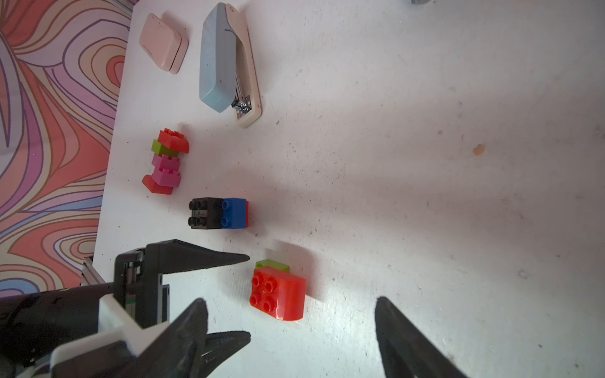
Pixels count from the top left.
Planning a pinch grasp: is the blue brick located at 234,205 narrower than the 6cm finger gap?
yes

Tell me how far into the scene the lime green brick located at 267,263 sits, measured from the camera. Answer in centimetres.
23

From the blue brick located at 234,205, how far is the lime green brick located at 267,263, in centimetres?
7

